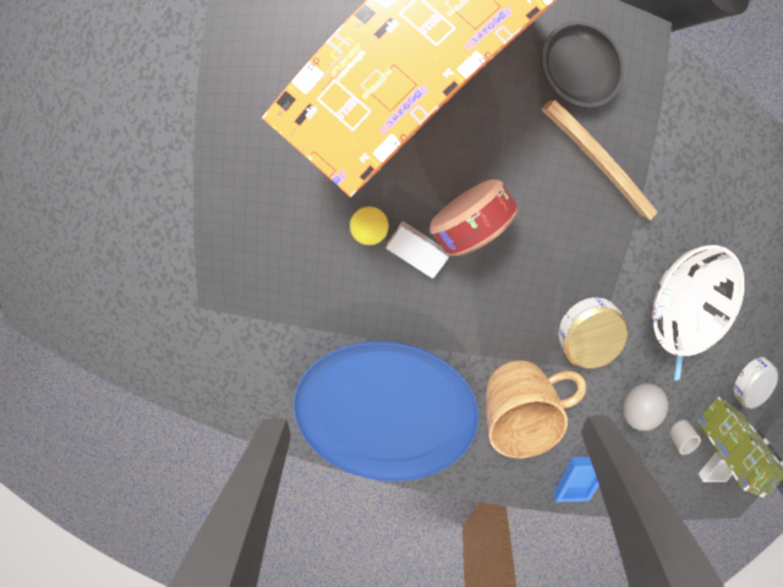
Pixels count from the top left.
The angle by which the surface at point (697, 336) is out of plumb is 33°.
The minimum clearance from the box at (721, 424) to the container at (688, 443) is 1.6 centimeters.
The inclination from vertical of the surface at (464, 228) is 75°.
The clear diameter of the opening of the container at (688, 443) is 3.4 centimeters.
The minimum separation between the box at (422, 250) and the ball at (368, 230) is 0.8 centimeters.
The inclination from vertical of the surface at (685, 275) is 90°.
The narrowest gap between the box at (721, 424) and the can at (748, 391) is 1.6 centimeters.
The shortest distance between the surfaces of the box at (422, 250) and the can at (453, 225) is 1.2 centimeters.
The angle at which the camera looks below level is 66°.
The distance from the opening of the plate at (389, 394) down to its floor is 1.9 centimeters.
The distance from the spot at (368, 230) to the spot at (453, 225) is 9.2 centimeters.
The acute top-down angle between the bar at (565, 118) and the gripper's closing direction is 38°.
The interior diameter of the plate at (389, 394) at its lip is 24.7 centimeters.
